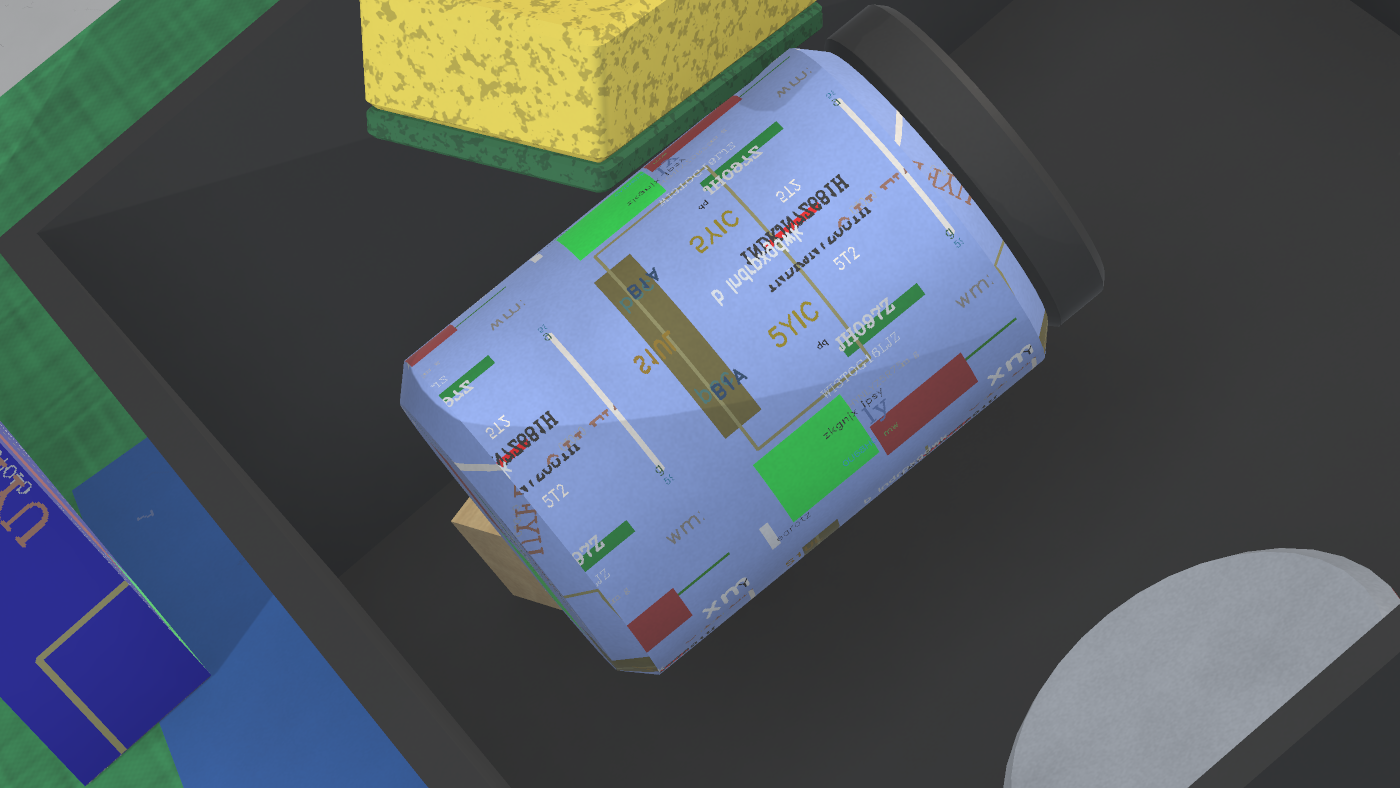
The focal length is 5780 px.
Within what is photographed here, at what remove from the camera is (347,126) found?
123.0 cm

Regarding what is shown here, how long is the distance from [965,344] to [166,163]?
187mm

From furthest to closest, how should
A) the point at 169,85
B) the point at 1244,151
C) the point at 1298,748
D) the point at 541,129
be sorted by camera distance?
1. the point at 169,85
2. the point at 1244,151
3. the point at 541,129
4. the point at 1298,748

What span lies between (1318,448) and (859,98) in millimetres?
114

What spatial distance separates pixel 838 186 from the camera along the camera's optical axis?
1125mm

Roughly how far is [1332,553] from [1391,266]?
2.95 inches

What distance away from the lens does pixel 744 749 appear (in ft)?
3.83

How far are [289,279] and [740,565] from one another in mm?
153

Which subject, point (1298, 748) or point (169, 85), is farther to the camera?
point (169, 85)

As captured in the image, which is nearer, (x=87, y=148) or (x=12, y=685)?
(x=12, y=685)

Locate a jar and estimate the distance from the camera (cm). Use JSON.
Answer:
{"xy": [753, 336], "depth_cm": 112.1}

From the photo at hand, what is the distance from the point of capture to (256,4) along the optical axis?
146.0 cm

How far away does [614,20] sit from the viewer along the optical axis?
1.11m

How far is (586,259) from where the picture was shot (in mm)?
1136

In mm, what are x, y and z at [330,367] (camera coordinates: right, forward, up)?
(-80, 1253, 6)

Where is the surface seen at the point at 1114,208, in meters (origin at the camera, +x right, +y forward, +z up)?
(0.087, 1.221, 0.039)

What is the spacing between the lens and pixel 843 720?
115.8cm

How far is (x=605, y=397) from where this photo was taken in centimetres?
111.9
